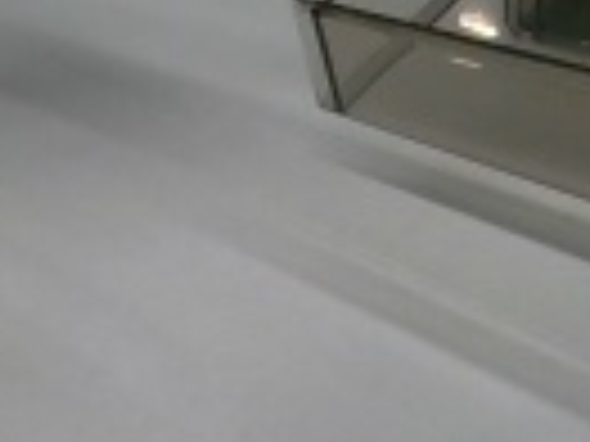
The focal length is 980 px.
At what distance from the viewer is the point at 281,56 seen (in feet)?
1.016

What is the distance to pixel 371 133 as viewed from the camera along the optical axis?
0.272 m

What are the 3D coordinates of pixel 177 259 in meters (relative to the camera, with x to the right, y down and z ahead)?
(-0.030, 0.010, 0.247)

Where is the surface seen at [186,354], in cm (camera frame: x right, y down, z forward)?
(-2.5, 3.0, 22.2)

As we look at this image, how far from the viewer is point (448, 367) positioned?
207 mm

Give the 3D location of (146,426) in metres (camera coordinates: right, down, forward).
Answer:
(-0.032, 0.044, 0.208)

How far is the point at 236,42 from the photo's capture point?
0.321 m

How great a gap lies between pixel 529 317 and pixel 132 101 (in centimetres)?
14.8

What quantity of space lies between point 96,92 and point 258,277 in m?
0.110

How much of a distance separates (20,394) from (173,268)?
0.165 feet

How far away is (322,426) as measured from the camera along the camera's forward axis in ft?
0.659

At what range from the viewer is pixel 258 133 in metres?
0.281

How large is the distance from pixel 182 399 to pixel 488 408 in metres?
0.064

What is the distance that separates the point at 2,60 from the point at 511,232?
0.198 m

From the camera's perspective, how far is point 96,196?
274 mm

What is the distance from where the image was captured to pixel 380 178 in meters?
0.257

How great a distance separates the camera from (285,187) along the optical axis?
0.856 feet
